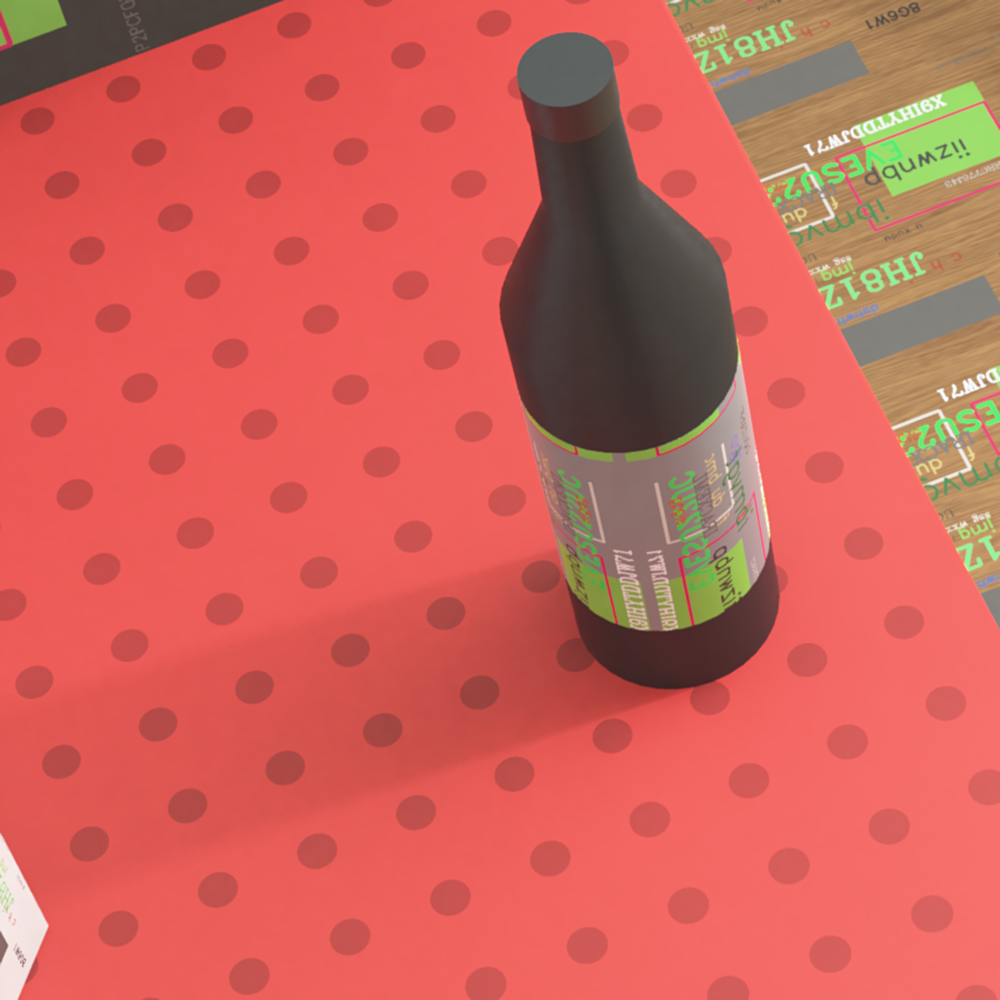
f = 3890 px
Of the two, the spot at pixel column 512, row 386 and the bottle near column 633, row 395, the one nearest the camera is the bottle near column 633, row 395.
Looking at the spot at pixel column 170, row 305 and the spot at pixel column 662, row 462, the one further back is the spot at pixel column 170, row 305.
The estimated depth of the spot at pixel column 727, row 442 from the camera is 4 ft.
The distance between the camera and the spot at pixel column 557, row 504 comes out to 4 ft.
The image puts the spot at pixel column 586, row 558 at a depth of 4 ft.
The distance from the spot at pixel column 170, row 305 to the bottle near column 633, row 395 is 1 ft.
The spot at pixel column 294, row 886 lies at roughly 5 ft from the camera.
